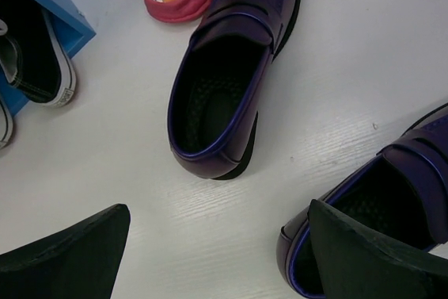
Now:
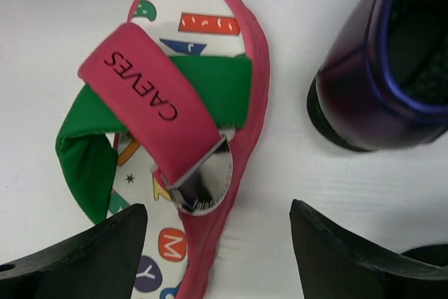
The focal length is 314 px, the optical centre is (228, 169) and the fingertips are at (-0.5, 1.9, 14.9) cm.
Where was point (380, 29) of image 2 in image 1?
[169, 135]
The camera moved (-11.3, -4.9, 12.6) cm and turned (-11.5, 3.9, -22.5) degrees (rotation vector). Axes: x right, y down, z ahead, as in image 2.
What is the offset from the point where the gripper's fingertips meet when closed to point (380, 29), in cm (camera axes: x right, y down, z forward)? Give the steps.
Match in image 1: (169, 135)
Lens distortion: small
Corrected for the turn = (169, 135) rotated by (11.5, -3.9, 22.5) degrees = (175, 43)
Parallax in x = 175 - 380 = -205 px
Pixels from centre = 175 - 228 = -53 px
Depth = (focal length × move right - pixels from centre × move ahead) / parallax = (314 × (-11.3) - (-53) × 12.6) / (-205) = (-3548.2 - (-667.8)) / (-205) = -2880.4 / (-205) = 14.1 cm
Right of the camera = (x - centre x) × depth / focal length = (380 - 228) × 14.1 / 314 = 6.8 cm
Down from the camera = (y - centre y) × depth / focal length = (29 - 169) × 14.1 / 314 = -6.3 cm
From the fingertips = (right, down, depth) - fingertips = (6.8, -6.3, 14.1) - (-0.5, 1.9, 14.9) = (7.3, -8.2, -0.8) cm
If I closed now, would that point be between the fingertips? no
